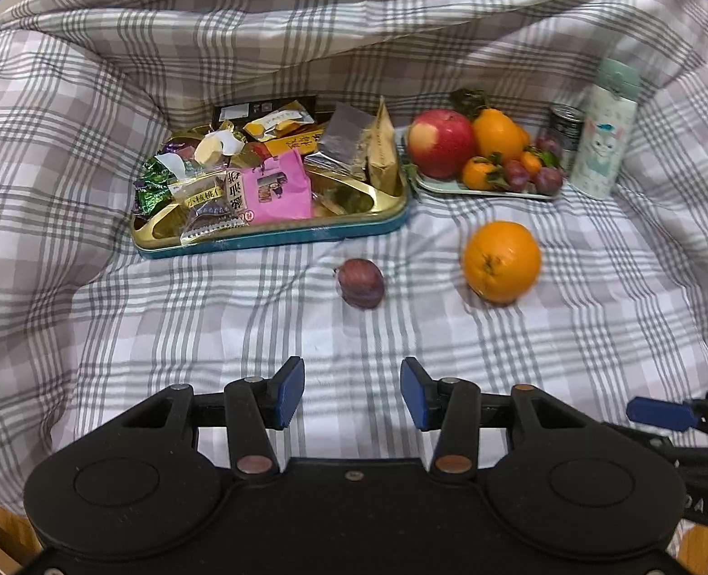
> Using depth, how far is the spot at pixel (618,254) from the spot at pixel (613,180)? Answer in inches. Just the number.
4.4
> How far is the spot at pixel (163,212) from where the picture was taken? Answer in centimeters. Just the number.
30.9
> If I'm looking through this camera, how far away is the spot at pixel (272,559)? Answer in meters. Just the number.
0.038
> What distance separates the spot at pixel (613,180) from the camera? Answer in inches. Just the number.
13.3
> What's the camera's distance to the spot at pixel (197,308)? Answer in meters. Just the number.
0.288
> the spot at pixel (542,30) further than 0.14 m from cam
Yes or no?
yes
